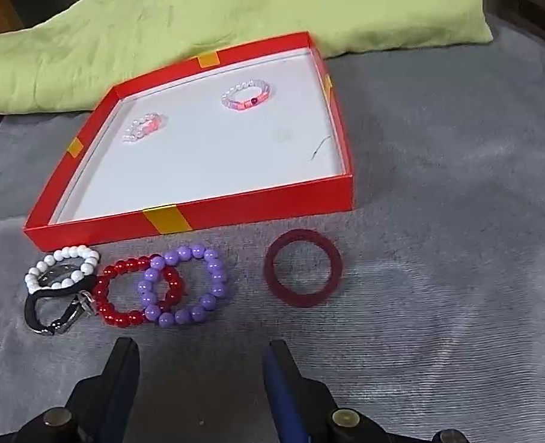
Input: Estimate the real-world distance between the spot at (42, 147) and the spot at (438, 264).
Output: 49.6 cm.
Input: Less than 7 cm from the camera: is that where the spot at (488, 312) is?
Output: No.
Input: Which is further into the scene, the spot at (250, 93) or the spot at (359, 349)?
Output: The spot at (250, 93).
